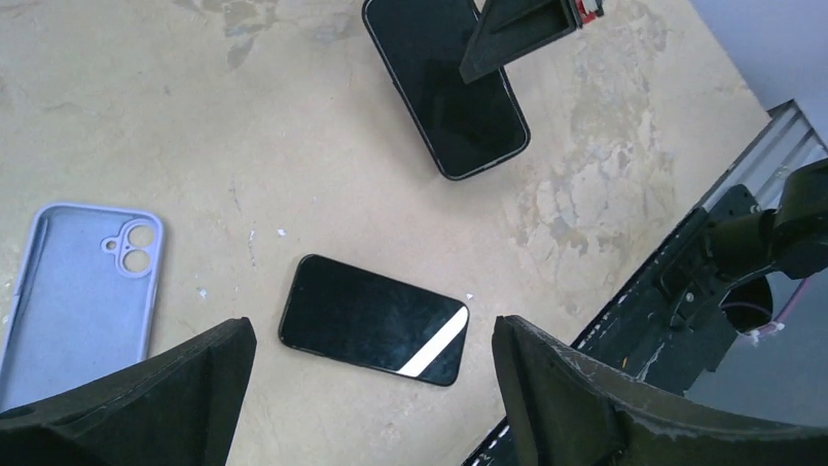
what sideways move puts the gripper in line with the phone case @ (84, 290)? 19.5 cm left
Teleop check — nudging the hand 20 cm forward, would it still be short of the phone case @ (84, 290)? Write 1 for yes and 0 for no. 0
